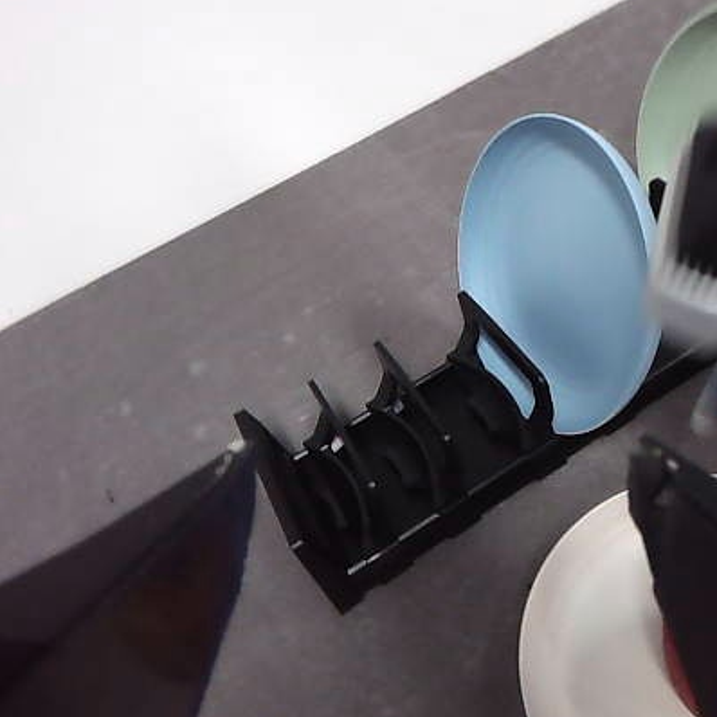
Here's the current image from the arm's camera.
Which way, left or right, is the wrong direction to pan the camera to centre the blue plate @ [561, 271]?
1. right
2. left
2.
After the wrist spins the camera 180 degrees about its viewing axis, where does the yellow plate @ [584, 645] appear, left or right?
1. right
2. left
2.
